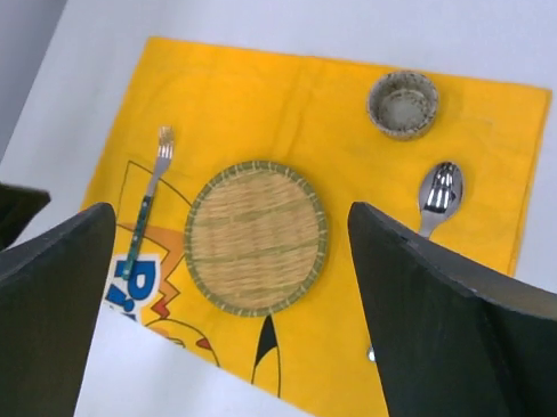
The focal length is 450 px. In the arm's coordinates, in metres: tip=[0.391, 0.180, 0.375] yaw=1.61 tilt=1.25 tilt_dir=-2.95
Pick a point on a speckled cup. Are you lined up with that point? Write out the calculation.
Speckled cup: at (403, 98)
Spot straight below the gripper: (382, 277)
Gap right in the picture ≈ 0.043 m
Gap up in the picture ≈ 0.190 m
Picture right, in the arm's axes = (cos(yaw), sin(yaw)) = (cos(1.61), sin(1.61)) = (-0.039, 0.999)
Picture up, in the arm's axes = (-sin(yaw), cos(yaw)) = (-0.999, -0.039)
Move = gap right × picture right + gap up × picture up = 0.043 × (-0.039, 0.999) + 0.190 × (-0.999, -0.039) = (-0.191, 0.036) m
Target = tip + move = (0.391, 0.180) + (-0.191, 0.036) = (0.200, 0.216) m
Length of the move = √((-0.191)² + 0.036²) = 0.194 m
Lined up (within 0.02 m)? 0.194 ≥ 0.02, so no
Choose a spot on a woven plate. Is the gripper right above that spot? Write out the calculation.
Woven plate: at (256, 240)
Spot straight below the gripper: (382, 277)
Gap right in the picture ≈ -0.138 m
Gap up in the picture ≈ 0.046 m
Picture right, in the arm's axes = (cos(yaw), sin(yaw)) = (cos(1.61), sin(1.61)) = (-0.039, 0.999)
Picture up, in the arm's axes = (-sin(yaw), cos(yaw)) = (-0.999, -0.039)
Move = gap right × picture right + gap up × picture up = -0.138 × (-0.039, 0.999) + 0.046 × (-0.999, -0.039) = (-0.041, -0.140) m
Target = tip + move = (0.391, 0.180) + (-0.041, -0.140) = (0.350, 0.040) m
Length of the move = √((-0.041)² + (-0.140)²) = 0.146 m
Lined up (within 0.02 m)? 0.146 ≥ 0.02, so no
